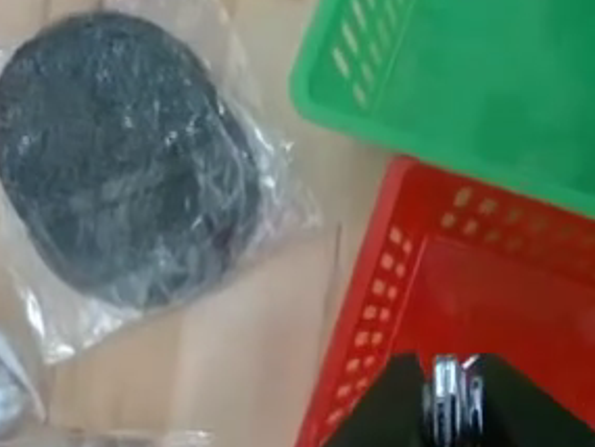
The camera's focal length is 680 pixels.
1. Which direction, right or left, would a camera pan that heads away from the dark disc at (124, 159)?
right
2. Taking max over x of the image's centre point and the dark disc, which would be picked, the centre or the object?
the centre
